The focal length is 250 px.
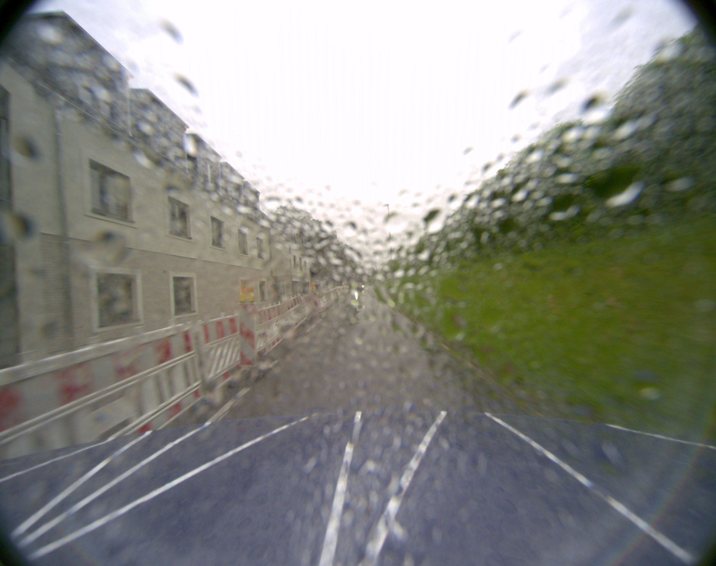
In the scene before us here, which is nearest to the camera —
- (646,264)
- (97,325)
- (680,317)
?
(680,317)

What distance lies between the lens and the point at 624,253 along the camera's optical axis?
4622 millimetres

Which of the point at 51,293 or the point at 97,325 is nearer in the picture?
the point at 51,293

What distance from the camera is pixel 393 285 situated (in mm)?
26858

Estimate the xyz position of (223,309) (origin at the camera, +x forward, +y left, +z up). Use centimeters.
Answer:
(1189, 643, -114)

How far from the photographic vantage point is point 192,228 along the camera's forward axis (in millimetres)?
10070

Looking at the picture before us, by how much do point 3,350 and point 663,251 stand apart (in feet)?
42.4

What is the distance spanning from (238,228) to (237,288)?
3.34 meters

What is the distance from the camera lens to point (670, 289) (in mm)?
3295

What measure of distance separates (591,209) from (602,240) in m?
0.88

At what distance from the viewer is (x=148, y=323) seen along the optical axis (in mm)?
7709

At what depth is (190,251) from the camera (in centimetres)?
985

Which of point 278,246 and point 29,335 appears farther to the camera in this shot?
point 278,246

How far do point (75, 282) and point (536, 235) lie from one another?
43.3 feet

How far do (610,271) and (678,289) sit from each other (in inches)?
50.3

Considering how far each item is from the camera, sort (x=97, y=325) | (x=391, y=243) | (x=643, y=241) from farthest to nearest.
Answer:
1. (x=391, y=243)
2. (x=97, y=325)
3. (x=643, y=241)

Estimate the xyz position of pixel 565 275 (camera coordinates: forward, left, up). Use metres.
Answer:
(5.36, -4.38, 0.21)

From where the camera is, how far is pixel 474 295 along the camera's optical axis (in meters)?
8.25

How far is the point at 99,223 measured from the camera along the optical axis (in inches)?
254

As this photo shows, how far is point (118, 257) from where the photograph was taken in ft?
22.6

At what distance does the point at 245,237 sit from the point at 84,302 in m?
9.38

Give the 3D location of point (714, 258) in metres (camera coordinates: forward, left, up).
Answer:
(3.26, -4.60, 0.35)

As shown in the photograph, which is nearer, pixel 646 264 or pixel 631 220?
pixel 646 264
